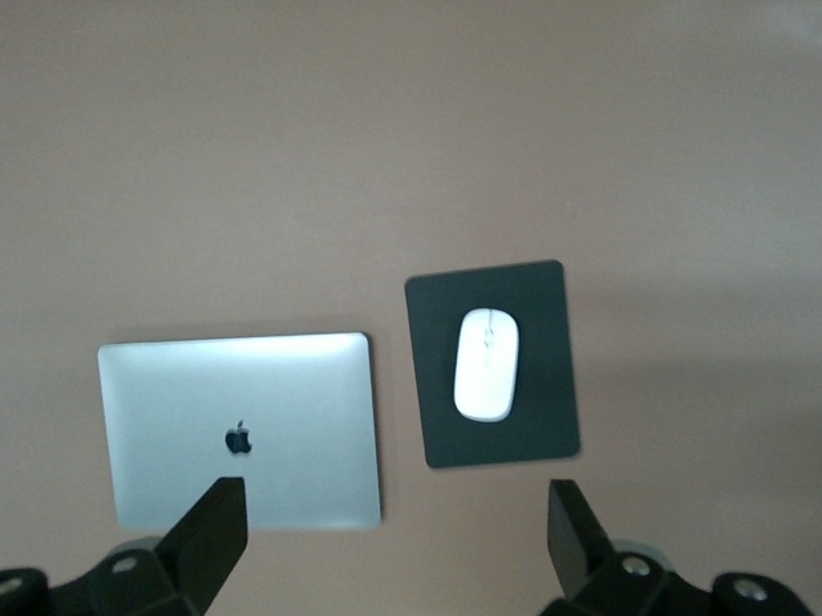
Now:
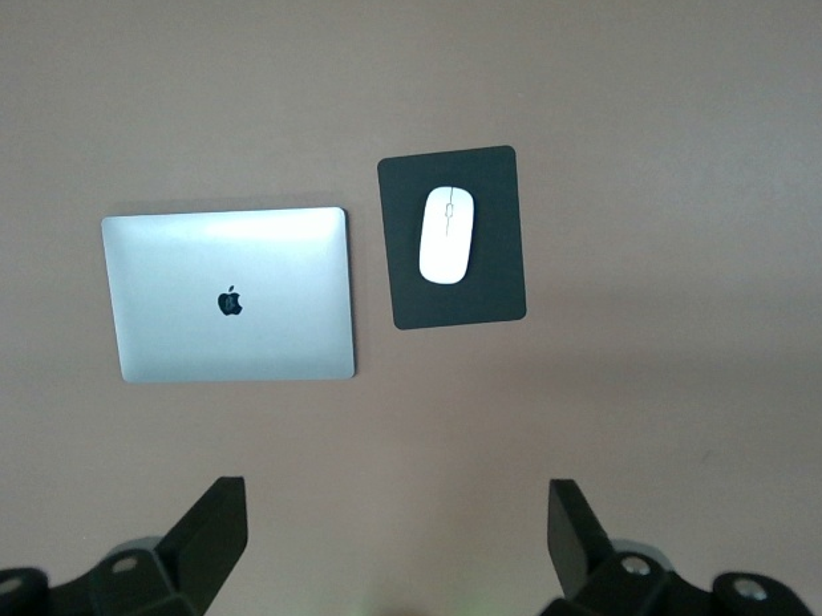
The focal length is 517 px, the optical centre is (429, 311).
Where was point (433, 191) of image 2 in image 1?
[469, 314]
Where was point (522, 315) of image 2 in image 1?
[576, 452]
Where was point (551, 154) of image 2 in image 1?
[606, 269]
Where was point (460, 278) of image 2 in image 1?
[502, 412]
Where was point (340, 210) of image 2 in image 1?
[363, 336]
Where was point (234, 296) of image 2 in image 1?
[243, 433]
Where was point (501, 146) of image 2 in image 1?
[546, 261]
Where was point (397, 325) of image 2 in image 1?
[430, 464]
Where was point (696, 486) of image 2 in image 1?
out of view
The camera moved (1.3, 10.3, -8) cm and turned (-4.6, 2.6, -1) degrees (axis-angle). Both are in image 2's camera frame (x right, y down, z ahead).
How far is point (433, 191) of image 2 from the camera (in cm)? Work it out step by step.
Same point in image 1: (469, 314)
Lens distortion: small
Without the rotation = (469, 314) rotated by (4.6, -2.6, 1) degrees = (446, 273)
Shift in y = 273 - 191 = 82 px
Pixels from centre = 273 - 311 = -38 px
Depth = (focal length * move down - pixels from centre * move ahead) / shift = (517 * 10.3 - (-38) * (-8)) / 82 = (5325.1 - 304) / 82 = 5021.1 / 82 = 61.2 cm
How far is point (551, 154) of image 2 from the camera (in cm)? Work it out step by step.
Same point in image 1: (606, 269)
Lens distortion: small
Without the rotation = (606, 269) rotated by (4.6, -2.6, 1) degrees = (583, 231)
Shift in y = 231 - 154 = 77 px
Pixels from centre = 231 - 311 = -80 px
Depth = (focal length * move down - pixels from centre * move ahead) / shift = (517 * 10.3 - (-80) * (-8)) / 77 = (5325.1 - 640) / 77 = 4685.1 / 77 = 60.8 cm
